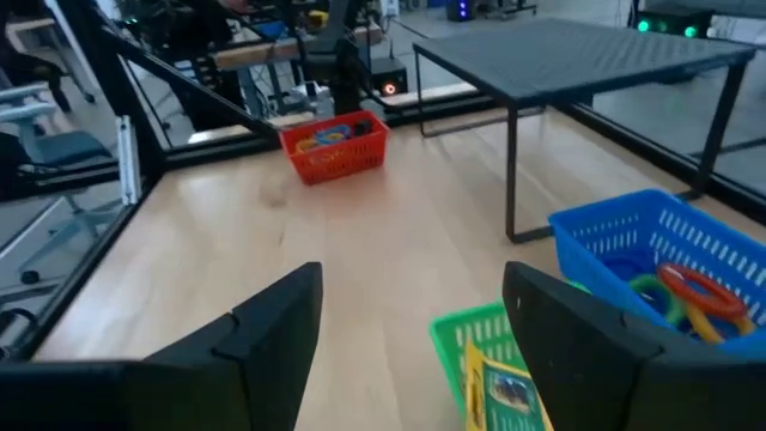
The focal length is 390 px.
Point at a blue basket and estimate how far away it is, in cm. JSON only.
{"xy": [644, 223], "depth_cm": 35.8}
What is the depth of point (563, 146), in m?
0.569
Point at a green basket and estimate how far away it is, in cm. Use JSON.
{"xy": [480, 323], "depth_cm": 26.8}
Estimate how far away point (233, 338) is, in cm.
6.4
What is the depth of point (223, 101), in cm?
66.4
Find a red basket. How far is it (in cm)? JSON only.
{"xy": [341, 159], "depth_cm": 56.4}
